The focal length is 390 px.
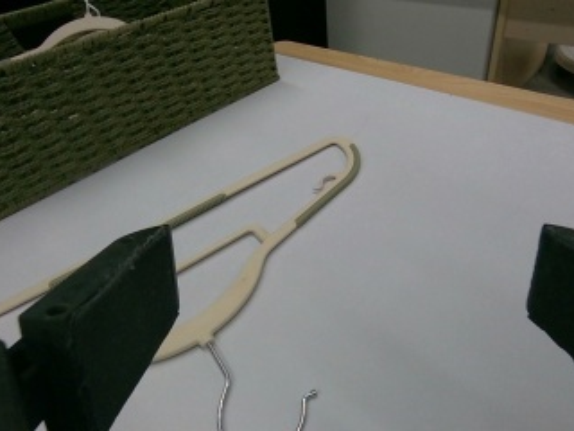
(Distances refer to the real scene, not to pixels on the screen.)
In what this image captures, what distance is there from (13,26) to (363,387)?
606mm

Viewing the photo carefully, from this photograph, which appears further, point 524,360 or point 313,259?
point 313,259

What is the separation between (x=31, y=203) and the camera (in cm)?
39.2

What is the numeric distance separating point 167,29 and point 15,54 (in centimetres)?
26.4

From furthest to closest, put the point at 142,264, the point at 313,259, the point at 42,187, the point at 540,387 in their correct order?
the point at 42,187 → the point at 313,259 → the point at 540,387 → the point at 142,264

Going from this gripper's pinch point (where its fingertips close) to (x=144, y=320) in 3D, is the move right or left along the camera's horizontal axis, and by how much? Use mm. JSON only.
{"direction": "left", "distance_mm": 45}

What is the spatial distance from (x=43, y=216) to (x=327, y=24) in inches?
59.10

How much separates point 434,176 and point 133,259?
298mm

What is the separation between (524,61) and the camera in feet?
5.03

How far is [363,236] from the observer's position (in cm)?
28.9

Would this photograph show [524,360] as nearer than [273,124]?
Yes

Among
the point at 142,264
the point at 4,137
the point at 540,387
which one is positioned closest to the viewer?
the point at 142,264

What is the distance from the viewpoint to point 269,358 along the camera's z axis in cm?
22.8

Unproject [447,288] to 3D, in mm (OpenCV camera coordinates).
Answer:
(103, 46, 242)

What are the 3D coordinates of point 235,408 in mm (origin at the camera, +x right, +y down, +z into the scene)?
(-27, 103, 210)

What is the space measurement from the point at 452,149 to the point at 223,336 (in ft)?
0.85

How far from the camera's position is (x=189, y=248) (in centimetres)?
31.1

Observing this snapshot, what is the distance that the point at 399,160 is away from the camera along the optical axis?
13.86 inches

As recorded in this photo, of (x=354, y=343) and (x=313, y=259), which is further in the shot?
(x=313, y=259)

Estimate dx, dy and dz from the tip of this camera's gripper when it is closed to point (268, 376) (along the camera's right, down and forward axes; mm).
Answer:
(-28, 84, 109)

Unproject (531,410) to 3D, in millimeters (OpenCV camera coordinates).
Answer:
(120, 95, 181)

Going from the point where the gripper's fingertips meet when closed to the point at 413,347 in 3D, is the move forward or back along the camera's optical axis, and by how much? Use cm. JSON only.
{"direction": "forward", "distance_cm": 10.5}

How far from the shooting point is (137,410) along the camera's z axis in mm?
219

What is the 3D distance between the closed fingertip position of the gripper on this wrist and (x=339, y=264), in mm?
164

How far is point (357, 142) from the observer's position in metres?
0.39

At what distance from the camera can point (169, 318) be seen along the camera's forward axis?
8.7cm

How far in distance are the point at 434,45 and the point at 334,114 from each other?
1.26m
